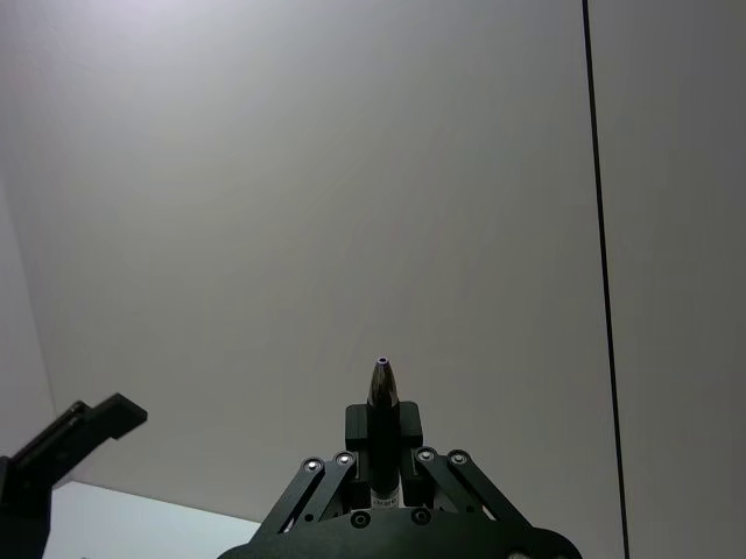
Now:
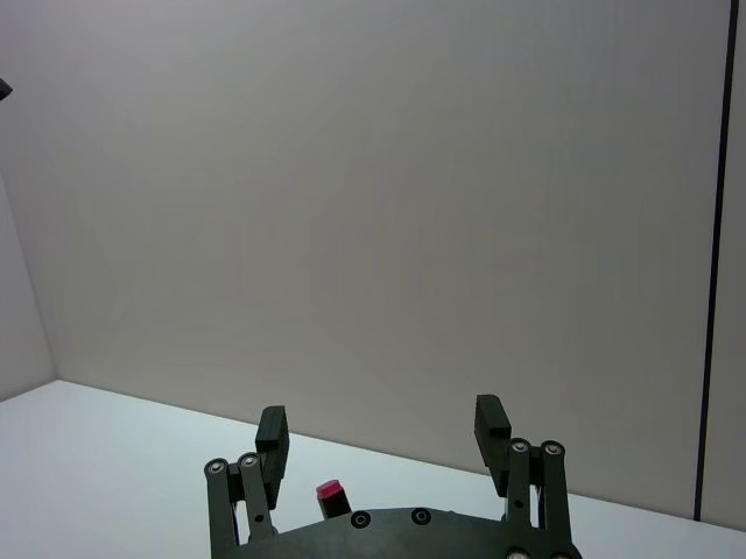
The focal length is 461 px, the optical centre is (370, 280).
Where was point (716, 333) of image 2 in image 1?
[623, 450]
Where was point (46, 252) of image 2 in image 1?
[67, 367]
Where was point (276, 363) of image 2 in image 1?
[278, 469]
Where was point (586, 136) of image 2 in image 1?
[513, 300]
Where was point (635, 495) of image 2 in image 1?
out of view
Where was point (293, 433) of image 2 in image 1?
hidden
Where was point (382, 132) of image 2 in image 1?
[359, 287]
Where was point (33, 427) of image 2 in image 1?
[54, 536]
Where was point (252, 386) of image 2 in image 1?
[256, 489]
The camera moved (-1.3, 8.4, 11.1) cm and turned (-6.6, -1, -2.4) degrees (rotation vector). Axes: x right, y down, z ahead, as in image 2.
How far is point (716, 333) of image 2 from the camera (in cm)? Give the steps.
In image 1: (623, 450)
Lens distortion: small
Corrected for the turn = (623, 450) rotated by (6.6, 1, 2.4) degrees = (618, 403)
Disparity in x = 618 - 716 = -98 px
Pixels from centre = 618 - 370 = 248 px
Depth = (focal length × move right - pixels from centre × move ahead) / disparity = (461 × (-1.3) - 248 × 11.1) / (-98) = (-599.3 - 2752.8) / (-98) = -3352.1 / (-98) = 34.2 cm
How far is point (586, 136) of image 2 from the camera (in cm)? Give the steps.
In image 1: (513, 300)
Lens distortion: small
Corrected for the turn = (513, 300) rotated by (6.6, 1, 2.4) degrees = (522, 253)
Disparity in y = 253 - 136 = 117 px
Pixels from centre = 253 - 280 = -27 px
Depth = (focal length × move down - pixels from centre × move ahead) / disparity = (461 × 8.4 - (-27) × 11.1) / 117 = (3872.4 - (-299.7)) / 117 = 4172.1 / 117 = 35.7 cm
